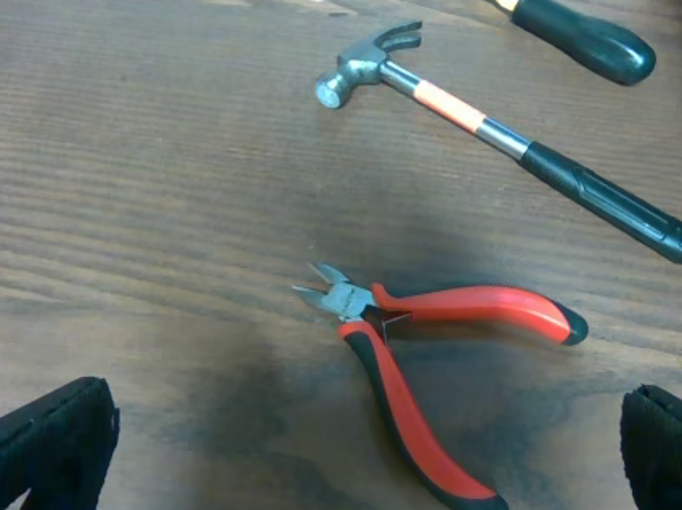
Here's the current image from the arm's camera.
to reach the screwdriver seen at (604, 47) the gripper should move how much each direction in its frame
Options: right 11.5 centimetres / up 3.9 centimetres / forward 20.0 centimetres | left 11.5 centimetres / up 3.9 centimetres / forward 20.0 centimetres | left 11.5 centimetres / down 3.9 centimetres / forward 20.0 centimetres | right 11.5 centimetres / down 3.9 centimetres / forward 20.0 centimetres
right 11.5 centimetres / up 3.9 centimetres / forward 20.0 centimetres

In 3D, how far are the fingertips from the red pliers seen at (472, 303)?
Options: 10.5 centimetres | 5.7 centimetres
10.5 centimetres

